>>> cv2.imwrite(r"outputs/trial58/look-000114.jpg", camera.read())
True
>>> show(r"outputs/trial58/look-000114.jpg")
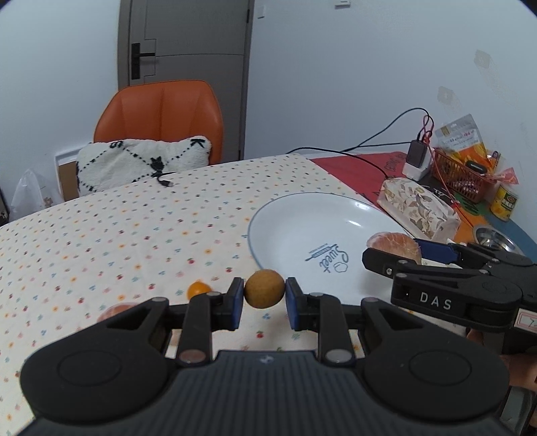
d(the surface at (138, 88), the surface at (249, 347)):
0.947 m
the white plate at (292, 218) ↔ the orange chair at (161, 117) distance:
0.730 m
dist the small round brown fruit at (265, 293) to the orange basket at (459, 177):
0.692 m
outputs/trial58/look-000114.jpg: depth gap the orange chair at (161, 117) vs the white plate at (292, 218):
0.463 m
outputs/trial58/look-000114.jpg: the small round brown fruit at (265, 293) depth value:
0.144 m
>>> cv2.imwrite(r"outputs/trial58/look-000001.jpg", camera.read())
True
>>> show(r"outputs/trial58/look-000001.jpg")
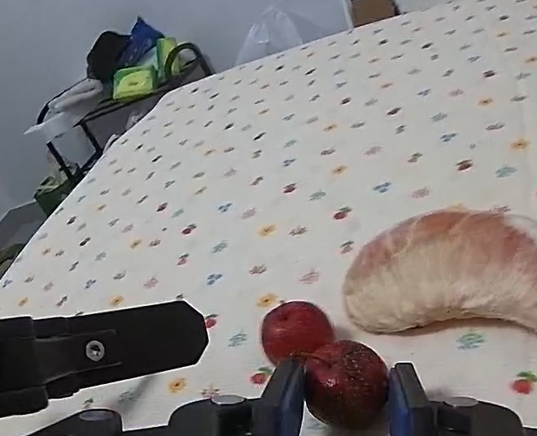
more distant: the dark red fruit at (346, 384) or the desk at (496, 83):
the desk
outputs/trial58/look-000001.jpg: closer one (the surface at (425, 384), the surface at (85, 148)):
the surface at (425, 384)
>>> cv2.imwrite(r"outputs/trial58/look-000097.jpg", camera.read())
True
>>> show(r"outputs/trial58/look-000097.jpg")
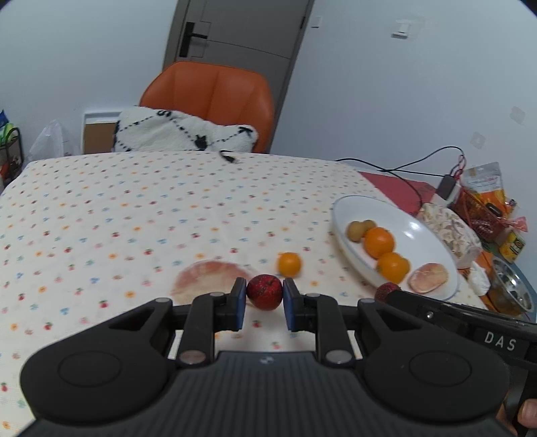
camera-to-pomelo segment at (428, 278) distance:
0.266 m
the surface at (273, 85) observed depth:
1.602 m
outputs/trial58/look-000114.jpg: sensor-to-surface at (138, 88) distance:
0.746 m
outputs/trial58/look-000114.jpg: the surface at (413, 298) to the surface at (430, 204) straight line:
0.274 m
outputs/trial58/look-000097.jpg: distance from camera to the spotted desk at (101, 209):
0.257 m
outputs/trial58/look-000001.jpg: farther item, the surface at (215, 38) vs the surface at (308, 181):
the surface at (215, 38)
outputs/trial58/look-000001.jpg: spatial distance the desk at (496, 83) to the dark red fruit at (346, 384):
0.223 m
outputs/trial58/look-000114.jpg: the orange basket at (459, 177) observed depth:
0.535 m
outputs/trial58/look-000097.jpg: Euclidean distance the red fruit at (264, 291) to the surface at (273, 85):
1.792 m
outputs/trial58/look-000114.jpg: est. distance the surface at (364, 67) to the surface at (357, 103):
0.170 m
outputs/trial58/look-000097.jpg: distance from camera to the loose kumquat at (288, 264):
0.244 m
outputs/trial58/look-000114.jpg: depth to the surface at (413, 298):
0.126 m
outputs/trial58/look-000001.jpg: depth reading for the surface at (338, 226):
0.259 m
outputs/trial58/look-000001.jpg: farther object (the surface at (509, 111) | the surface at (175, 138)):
the surface at (175, 138)
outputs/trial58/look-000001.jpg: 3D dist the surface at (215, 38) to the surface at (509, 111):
1.738 m
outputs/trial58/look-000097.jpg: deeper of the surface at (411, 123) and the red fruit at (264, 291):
the surface at (411, 123)
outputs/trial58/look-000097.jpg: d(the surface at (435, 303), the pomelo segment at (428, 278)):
0.168 m
